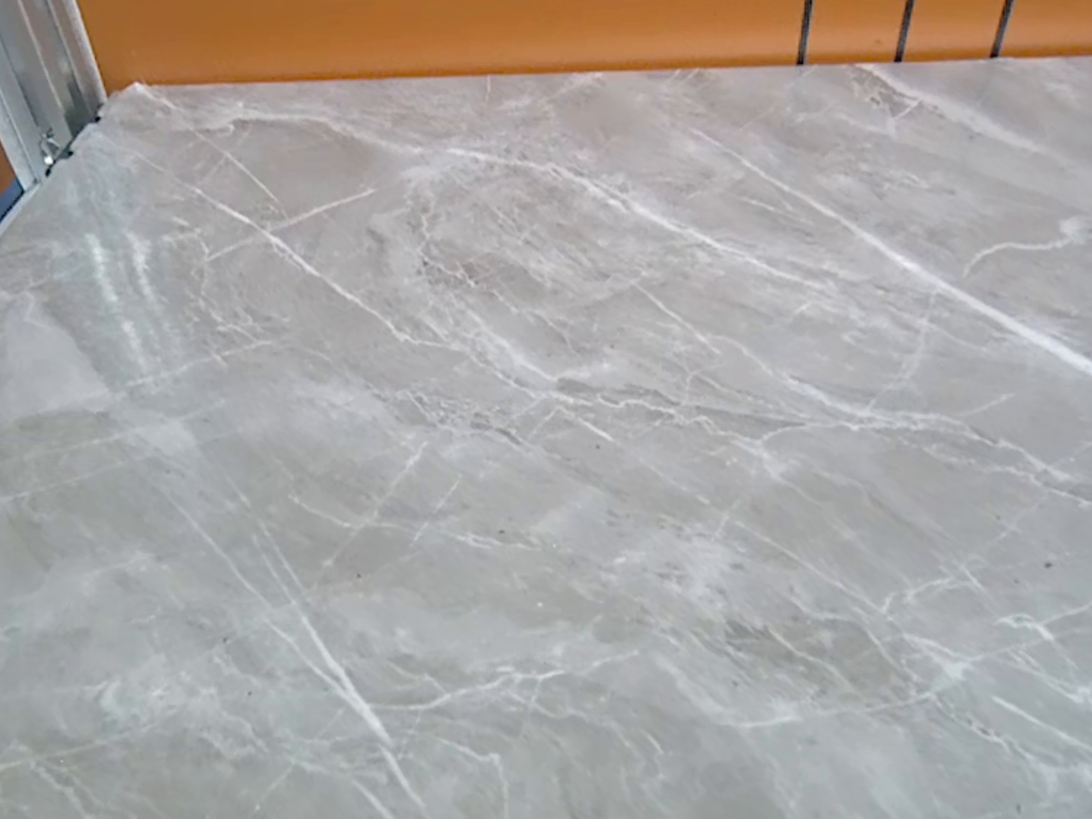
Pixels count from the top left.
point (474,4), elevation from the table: 1.8 centimeters.
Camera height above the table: 17.8 centimeters.
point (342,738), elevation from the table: 0.0 centimeters.
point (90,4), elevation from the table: 2.6 centimeters.
